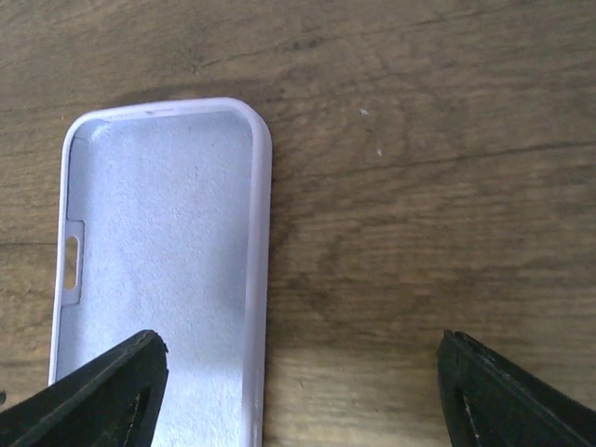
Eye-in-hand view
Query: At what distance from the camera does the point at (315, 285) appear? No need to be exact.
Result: 11 cm
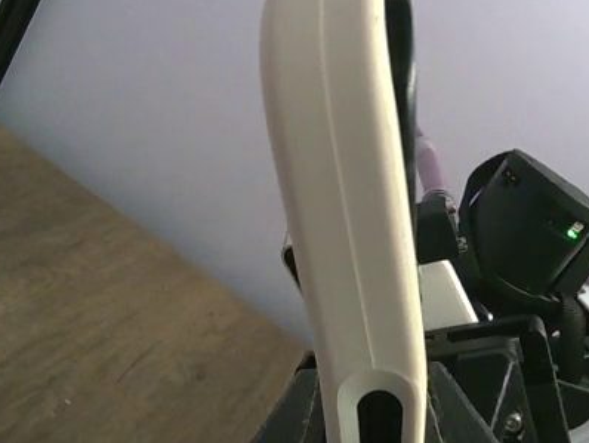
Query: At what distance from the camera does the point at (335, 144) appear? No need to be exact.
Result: 6 cm
